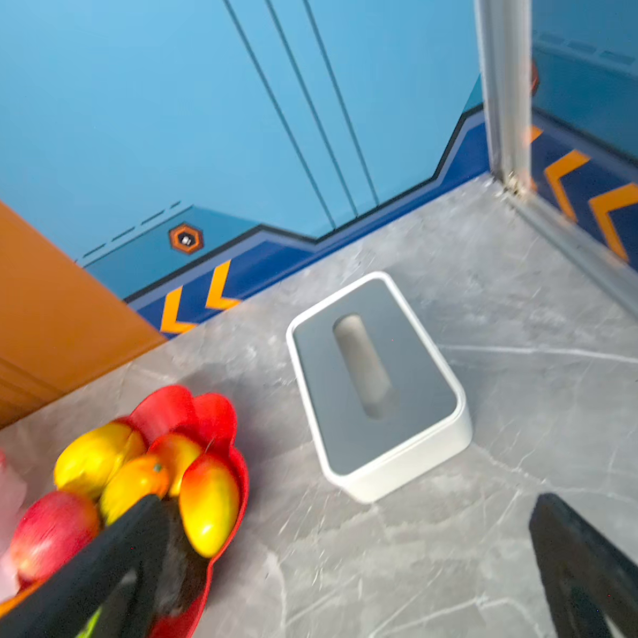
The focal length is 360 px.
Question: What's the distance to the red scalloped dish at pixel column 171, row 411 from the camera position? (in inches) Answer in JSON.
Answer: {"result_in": 16.3}

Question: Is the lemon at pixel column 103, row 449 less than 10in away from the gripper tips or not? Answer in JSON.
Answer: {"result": false}

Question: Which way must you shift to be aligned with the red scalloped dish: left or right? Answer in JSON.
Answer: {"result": "left"}

